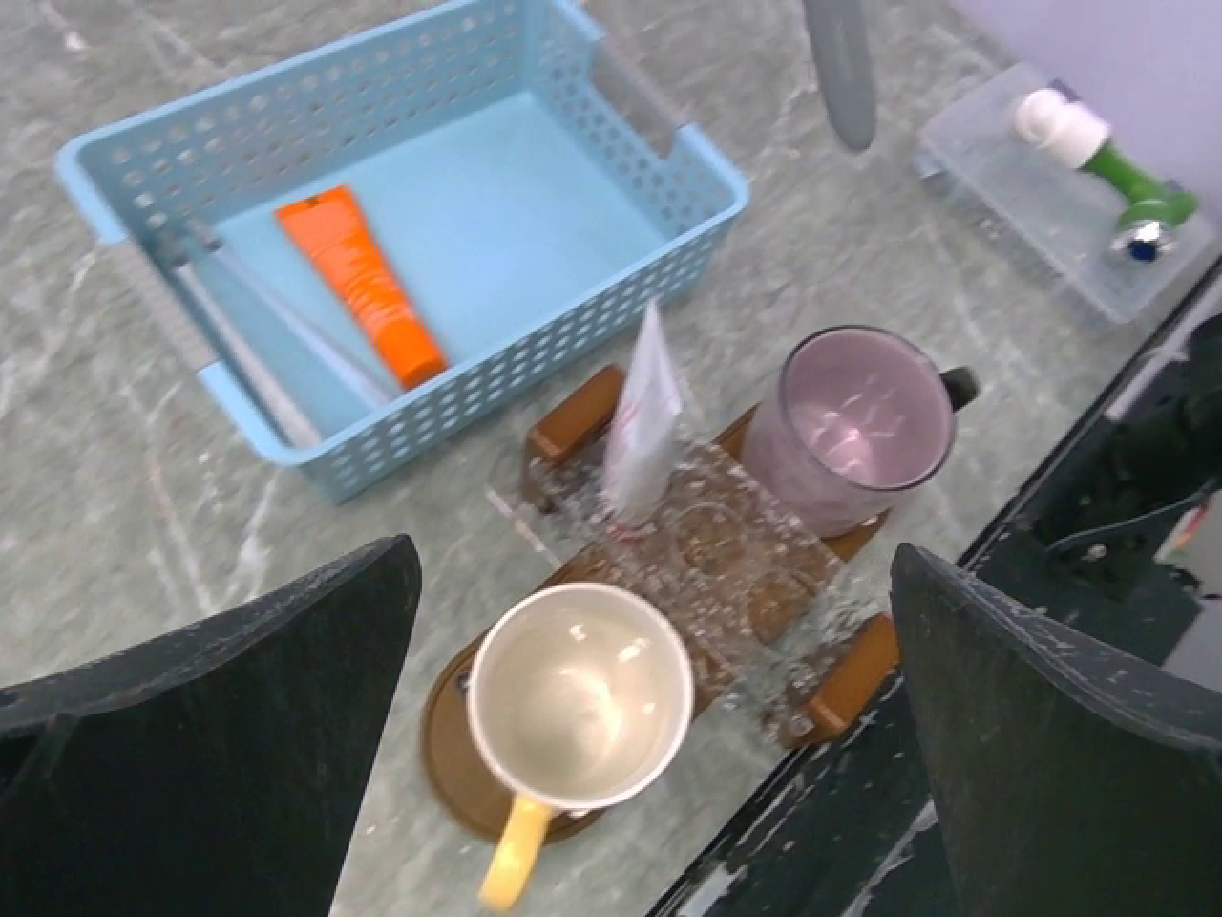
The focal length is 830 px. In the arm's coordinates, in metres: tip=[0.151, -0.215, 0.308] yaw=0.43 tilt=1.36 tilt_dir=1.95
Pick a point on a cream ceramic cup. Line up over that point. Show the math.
Cream ceramic cup: pixel (583, 669)
Where the gripper would land: (538, 750)
Offset right in the image ≈ 0.018 m
Offset up in the image ≈ 0.038 m
Image right, in the arm's axes = (cos(yaw), sin(yaw)) = (cos(0.43), sin(0.43)) = (0.909, 0.417)
Image up, in the arm's axes = (-sin(yaw), cos(yaw)) = (-0.417, 0.909)
Move = offset right × image right + offset up × image up = 0.018 × (0.909, 0.417) + 0.038 × (-0.417, 0.909) = (0.001, 0.042) m
Target = tip + move = (0.151, -0.215) + (0.001, 0.042) = (0.152, -0.173) m
Distance to move = √(0.001² + 0.042²) = 0.042 m
Already lined up (within 0.02 m)? 0.042 ≥ 0.02, so no
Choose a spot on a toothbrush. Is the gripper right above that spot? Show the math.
Toothbrush: pixel (363, 381)
Where the gripper would land: (538, 750)
Offset right in the image ≈ -0.113 m
Offset up in the image ≈ 0.194 m
Image right, in the arm's axes = (cos(yaw), sin(yaw)) = (cos(0.43), sin(0.43)) = (0.909, 0.417)
Image up, in the arm's axes = (-sin(yaw), cos(yaw)) = (-0.417, 0.909)
Move = offset right × image right + offset up × image up = -0.113 × (0.909, 0.417) + 0.194 × (-0.417, 0.909) = (-0.184, 0.129) m
Target = tip + move = (0.151, -0.215) + (-0.184, 0.129) = (-0.033, -0.086) m
Distance to move = √((-0.184)² + 0.129²) = 0.225 m
Lined up (within 0.02 m)? 0.225 ≥ 0.02, so no
